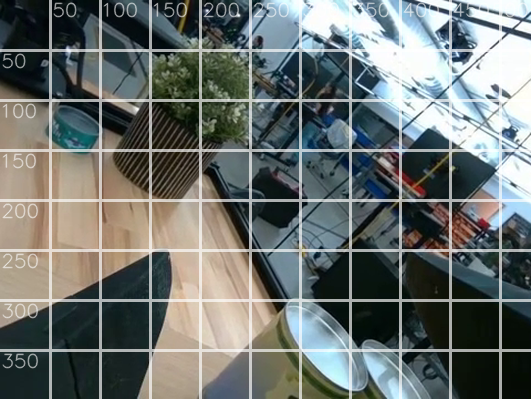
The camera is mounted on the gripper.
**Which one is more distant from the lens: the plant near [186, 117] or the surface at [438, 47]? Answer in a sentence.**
Of the plant near [186, 117] and the surface at [438, 47], the camera is farther from the surface at [438, 47].

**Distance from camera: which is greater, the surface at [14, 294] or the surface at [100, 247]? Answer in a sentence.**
Ranking the surface at [14, 294] and the surface at [100, 247] by depth, the farther comes out as the surface at [100, 247].

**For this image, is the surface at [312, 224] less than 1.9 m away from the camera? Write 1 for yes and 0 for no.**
0

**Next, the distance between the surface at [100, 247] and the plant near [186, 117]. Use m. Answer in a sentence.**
The surface at [100, 247] and the plant near [186, 117] sit about 0.20 m from each other.

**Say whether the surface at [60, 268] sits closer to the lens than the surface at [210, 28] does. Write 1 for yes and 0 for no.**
1

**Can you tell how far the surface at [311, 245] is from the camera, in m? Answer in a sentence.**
In camera coordinates, the surface at [311, 245] has a depth of 3.25 m.

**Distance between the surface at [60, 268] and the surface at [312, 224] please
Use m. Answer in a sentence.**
The surface at [312, 224] lies at a distance from the surface at [60, 268] of about 3.41 m.

